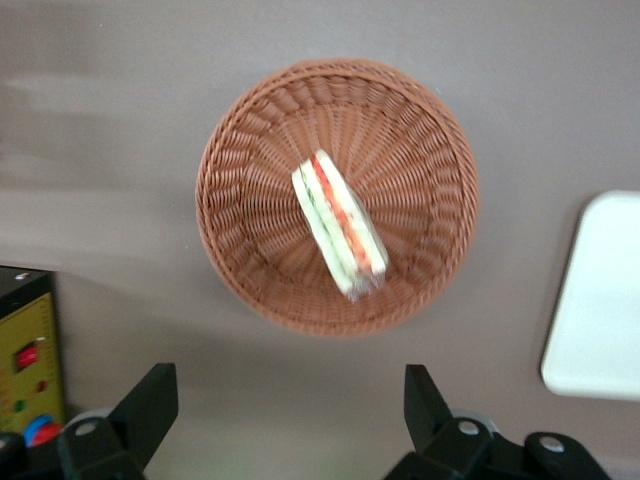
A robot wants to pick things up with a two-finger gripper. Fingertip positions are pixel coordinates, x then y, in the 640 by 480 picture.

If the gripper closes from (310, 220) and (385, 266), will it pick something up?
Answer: No

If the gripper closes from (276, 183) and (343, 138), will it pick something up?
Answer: No

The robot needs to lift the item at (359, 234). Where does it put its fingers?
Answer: [[310, 255], [386, 228]]

